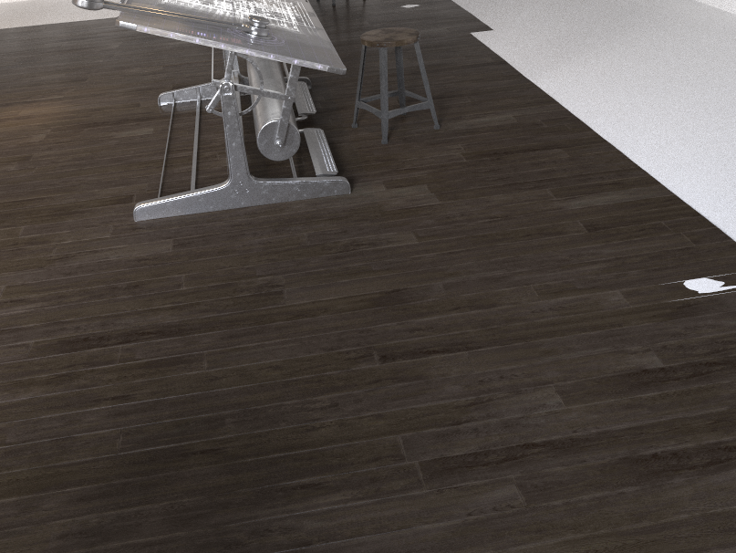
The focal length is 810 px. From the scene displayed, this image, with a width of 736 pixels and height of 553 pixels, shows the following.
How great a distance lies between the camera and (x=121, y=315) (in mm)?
2908

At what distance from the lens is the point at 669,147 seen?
12.9ft

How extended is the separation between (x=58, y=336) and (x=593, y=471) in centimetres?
182

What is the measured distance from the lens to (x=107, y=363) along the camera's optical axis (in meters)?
2.65

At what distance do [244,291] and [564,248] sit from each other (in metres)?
1.23

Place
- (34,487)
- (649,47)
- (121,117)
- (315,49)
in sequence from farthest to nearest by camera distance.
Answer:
(649,47), (121,117), (315,49), (34,487)

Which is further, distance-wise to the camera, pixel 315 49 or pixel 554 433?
pixel 315 49

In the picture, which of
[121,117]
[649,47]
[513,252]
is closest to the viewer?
[513,252]

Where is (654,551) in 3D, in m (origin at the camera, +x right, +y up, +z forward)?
(0.65, -0.62, 1.88)

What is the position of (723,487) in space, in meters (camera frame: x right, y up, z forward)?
(0.87, -0.52, 2.03)

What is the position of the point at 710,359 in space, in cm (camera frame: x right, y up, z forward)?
(104, -25, 247)

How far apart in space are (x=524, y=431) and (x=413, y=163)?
1.98 meters

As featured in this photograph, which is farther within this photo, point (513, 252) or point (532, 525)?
point (513, 252)

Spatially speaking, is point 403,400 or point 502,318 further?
point 502,318

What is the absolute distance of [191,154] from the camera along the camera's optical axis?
427 centimetres

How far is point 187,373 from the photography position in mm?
2576

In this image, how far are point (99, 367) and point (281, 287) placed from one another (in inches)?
27.7

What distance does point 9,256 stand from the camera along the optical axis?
11.1ft

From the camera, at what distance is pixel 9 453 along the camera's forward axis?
231cm

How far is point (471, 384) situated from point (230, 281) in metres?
1.09

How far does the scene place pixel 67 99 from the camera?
17.5 feet

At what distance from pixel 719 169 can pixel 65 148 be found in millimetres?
3414

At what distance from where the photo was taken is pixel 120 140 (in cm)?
455
